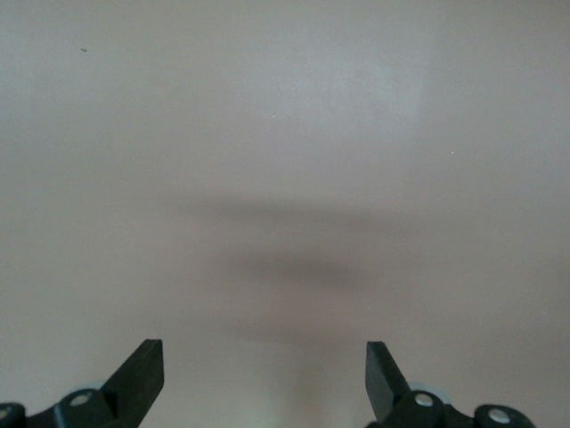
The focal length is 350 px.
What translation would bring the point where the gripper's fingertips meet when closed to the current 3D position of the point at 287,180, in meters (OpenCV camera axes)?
(0.009, -0.119, 0.365)

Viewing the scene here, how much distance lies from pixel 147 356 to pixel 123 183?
48.0 cm

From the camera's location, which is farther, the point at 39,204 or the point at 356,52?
the point at 39,204

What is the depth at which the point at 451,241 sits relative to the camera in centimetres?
52.7

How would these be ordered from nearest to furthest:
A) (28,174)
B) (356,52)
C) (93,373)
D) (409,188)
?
1. (356,52)
2. (409,188)
3. (28,174)
4. (93,373)

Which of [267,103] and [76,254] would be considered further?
[76,254]

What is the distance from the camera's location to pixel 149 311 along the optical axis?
60.0cm

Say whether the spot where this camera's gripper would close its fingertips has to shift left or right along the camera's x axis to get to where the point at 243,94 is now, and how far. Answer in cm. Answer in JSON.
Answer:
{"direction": "left", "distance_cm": 5.5}

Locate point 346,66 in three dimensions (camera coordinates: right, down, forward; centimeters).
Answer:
(8.2, -21.4, 48.7)

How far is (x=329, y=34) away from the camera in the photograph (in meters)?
0.479

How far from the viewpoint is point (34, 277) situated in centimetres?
60.5

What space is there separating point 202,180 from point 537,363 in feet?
2.020

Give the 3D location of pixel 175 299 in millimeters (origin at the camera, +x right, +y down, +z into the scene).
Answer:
(-192, 139, 590)

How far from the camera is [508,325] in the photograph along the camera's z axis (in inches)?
21.58

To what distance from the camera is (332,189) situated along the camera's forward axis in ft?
1.726

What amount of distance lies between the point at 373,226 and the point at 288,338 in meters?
0.239

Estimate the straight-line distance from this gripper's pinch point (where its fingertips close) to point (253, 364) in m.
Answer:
0.483

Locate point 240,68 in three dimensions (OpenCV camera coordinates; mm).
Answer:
(-68, -217, 500)

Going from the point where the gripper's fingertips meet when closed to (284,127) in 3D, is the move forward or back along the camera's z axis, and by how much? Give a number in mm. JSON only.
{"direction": "forward", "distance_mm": 348}

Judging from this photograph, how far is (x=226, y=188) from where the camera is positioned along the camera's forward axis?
0.540m

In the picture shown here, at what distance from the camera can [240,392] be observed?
24.38 inches

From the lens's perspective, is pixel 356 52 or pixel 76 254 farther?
pixel 76 254

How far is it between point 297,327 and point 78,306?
1.280 feet

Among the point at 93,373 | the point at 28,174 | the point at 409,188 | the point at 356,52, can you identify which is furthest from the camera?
the point at 93,373

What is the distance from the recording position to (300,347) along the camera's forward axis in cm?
58.9

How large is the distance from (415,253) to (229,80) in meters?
0.385

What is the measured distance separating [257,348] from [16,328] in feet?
1.478
